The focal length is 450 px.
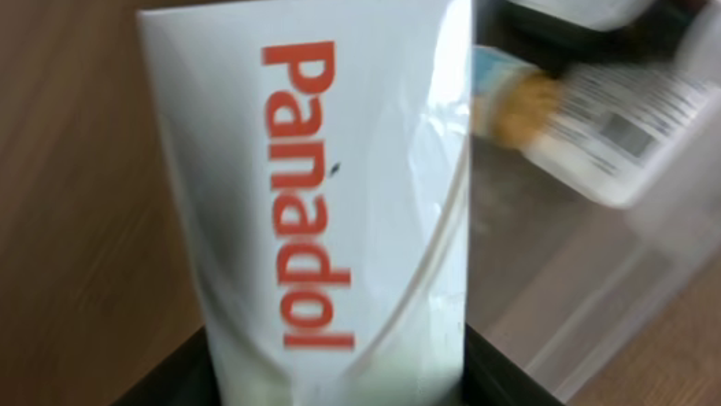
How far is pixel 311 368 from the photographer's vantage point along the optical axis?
0.227 feet

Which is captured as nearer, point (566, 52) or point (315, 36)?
point (315, 36)

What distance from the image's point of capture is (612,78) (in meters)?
0.216

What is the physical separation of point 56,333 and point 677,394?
418 mm

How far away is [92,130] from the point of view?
1.056 ft

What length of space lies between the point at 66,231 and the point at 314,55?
35.0 cm

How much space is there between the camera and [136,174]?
0.315m

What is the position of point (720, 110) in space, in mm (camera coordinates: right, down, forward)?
(188, -49, 239)

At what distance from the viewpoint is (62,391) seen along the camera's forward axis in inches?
13.35

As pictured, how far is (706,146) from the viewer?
24.1 cm

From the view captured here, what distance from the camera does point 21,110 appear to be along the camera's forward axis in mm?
336

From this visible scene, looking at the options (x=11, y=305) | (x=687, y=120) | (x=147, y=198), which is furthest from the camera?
(x=11, y=305)

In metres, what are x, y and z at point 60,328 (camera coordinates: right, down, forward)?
(-0.234, 0.098, 0.337)

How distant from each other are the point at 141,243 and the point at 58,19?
0.186 metres

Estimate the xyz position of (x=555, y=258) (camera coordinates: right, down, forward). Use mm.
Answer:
(111, 31, 260)

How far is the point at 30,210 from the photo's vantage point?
1.108 ft

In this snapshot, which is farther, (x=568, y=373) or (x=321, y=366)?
(x=568, y=373)

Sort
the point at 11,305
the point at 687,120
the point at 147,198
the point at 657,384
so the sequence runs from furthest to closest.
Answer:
the point at 11,305 > the point at 147,198 > the point at 657,384 > the point at 687,120

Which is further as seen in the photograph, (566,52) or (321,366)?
(566,52)

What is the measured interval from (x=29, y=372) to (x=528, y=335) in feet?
1.234

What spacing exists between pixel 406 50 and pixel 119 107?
316 millimetres

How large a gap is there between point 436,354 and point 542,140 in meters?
0.185

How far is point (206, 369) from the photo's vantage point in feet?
0.253
